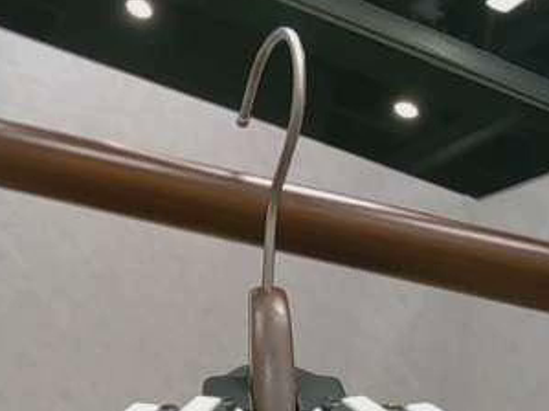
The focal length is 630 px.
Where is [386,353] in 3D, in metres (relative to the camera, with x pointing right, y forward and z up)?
(0.186, 1.064, -0.247)

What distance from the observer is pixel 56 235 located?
4.020 feet

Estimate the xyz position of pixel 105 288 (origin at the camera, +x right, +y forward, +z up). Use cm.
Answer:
(-33.4, 123.3, -16.5)

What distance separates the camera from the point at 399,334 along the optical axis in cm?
107.6

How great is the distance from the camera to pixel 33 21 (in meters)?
3.245

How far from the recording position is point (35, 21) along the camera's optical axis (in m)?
3.243

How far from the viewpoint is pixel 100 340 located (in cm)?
125.1

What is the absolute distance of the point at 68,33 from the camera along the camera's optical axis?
326.8 centimetres

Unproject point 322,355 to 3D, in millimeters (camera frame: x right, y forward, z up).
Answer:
(79, 1055, -249)

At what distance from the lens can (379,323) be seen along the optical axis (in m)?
1.081

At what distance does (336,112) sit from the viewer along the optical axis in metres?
3.549

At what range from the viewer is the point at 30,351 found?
129.1cm
